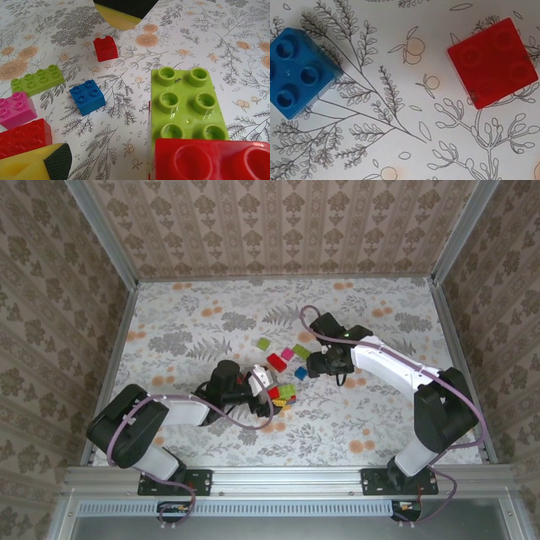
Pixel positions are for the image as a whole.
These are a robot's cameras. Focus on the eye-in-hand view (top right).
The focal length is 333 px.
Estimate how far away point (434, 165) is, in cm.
17.8
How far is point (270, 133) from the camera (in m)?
0.180
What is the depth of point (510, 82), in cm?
14.8
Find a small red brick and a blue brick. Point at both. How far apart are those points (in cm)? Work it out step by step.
Small red brick: at (493, 63), depth ≈ 14.6 cm
Blue brick: at (291, 72), depth ≈ 15.5 cm
Offset across the image ≈ 9.2 cm
Depth offset = 15.5 − 14.6 = 0.9 cm
Total distance = √(offset across the image² + depth offset²) = √(9.2² + 0.9²) = 9.2 cm
